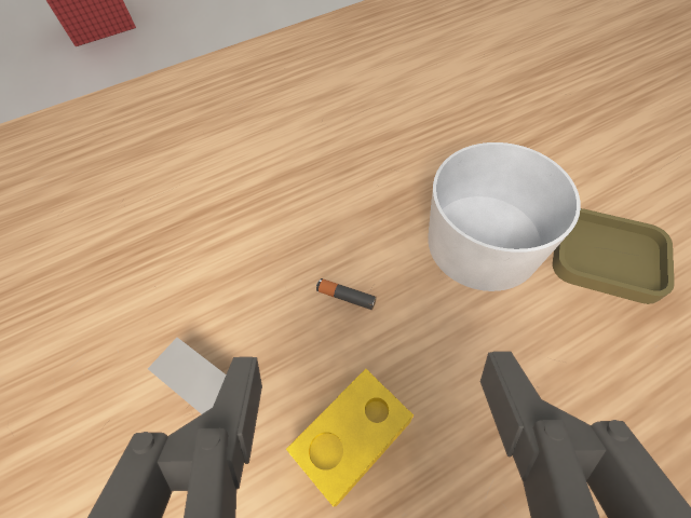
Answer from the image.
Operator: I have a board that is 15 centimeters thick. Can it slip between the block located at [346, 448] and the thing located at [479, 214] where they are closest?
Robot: nope
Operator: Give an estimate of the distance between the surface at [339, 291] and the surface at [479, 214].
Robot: 13 centimeters
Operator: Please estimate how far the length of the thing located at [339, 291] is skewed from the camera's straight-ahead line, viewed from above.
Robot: 64 deg
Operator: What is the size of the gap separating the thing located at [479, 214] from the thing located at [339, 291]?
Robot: 6 centimeters
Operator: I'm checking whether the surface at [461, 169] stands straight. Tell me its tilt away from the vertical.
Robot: 4 deg
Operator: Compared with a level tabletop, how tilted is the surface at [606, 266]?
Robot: 0 deg
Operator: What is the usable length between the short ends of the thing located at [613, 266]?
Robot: 7 centimeters
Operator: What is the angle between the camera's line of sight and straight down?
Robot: 32 deg
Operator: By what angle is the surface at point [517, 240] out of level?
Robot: 0 deg
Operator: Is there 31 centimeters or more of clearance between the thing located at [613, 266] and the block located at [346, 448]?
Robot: nope
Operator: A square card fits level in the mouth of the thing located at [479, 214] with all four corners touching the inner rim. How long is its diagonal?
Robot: 9 centimeters
